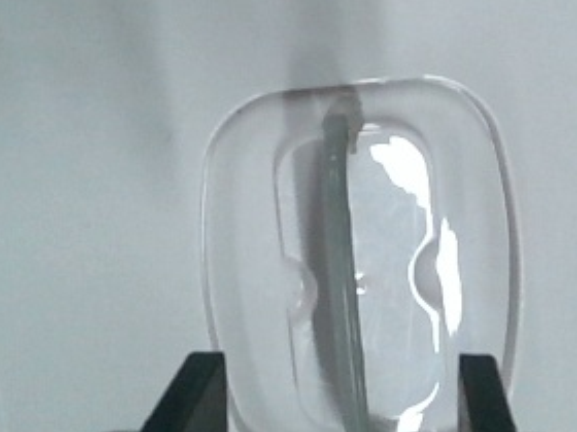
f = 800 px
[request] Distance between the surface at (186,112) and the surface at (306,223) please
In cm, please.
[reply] Approx. 4.9 cm.
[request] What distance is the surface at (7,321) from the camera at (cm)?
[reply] Approx. 26.0 cm.
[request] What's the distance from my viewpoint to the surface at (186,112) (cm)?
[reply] Approx. 24.0 cm.
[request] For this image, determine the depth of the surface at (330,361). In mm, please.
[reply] Approx. 258 mm.
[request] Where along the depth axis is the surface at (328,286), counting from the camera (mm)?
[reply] Approx. 251 mm.
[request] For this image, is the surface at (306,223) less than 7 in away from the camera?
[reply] No.
